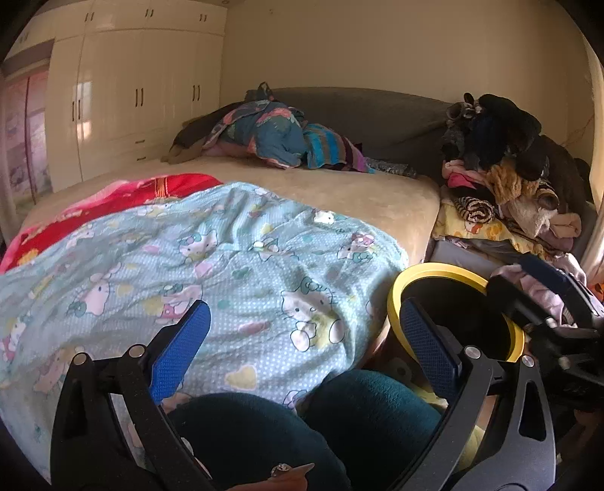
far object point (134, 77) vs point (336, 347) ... point (134, 77)
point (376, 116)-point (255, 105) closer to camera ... point (255, 105)
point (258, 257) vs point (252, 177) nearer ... point (258, 257)
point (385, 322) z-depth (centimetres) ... 34.2
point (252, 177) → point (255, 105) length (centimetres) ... 61.3
